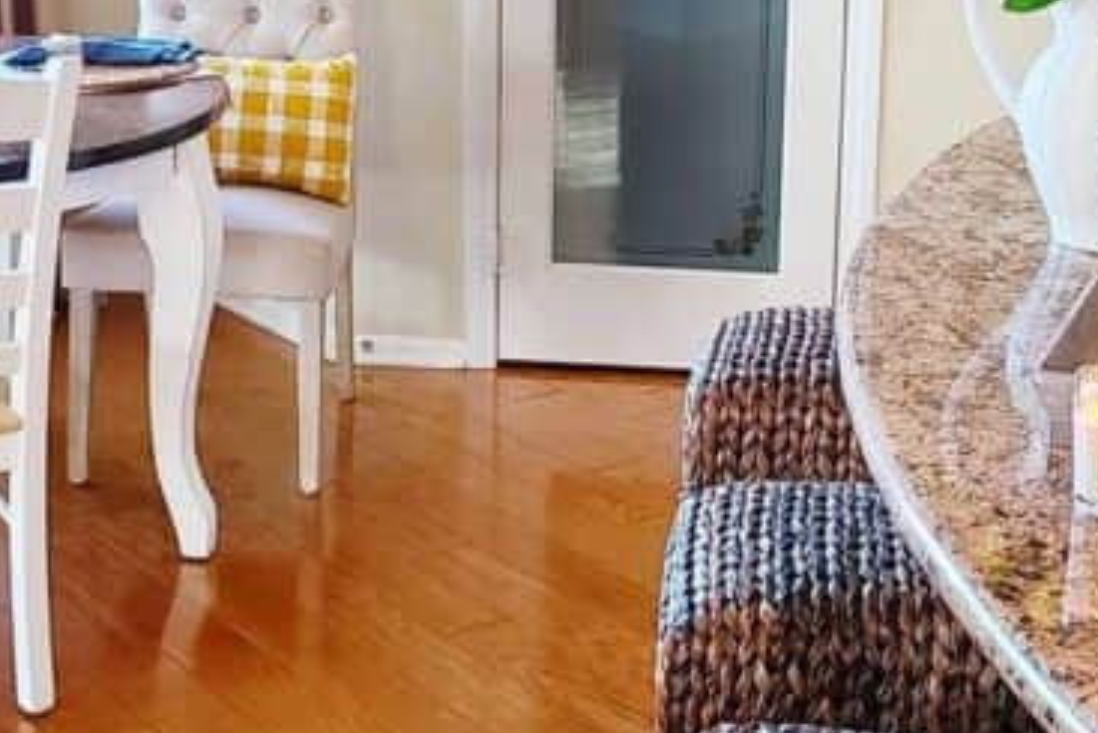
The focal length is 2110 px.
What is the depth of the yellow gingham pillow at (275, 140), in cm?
409.4
